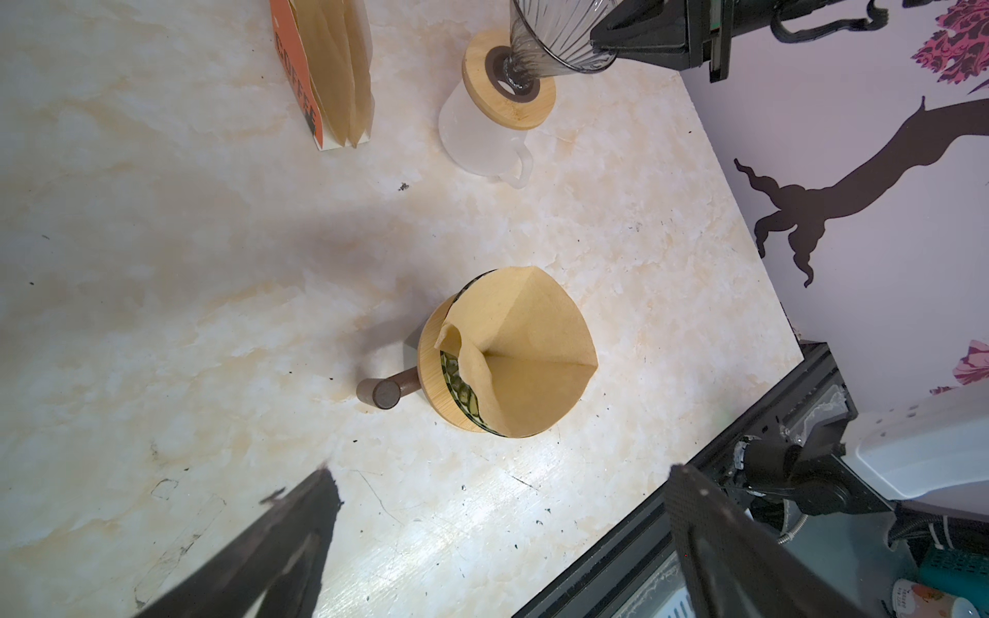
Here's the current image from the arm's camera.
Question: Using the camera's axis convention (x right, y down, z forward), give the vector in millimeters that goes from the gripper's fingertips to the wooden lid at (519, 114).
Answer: (19, -214, 242)

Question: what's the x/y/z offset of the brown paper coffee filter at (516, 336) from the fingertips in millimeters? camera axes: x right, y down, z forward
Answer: (13, -22, 160)

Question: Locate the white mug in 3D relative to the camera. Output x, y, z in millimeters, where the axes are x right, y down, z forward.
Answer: (-16, -149, 375)

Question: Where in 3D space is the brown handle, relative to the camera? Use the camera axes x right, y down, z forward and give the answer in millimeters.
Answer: (-83, 63, 235)

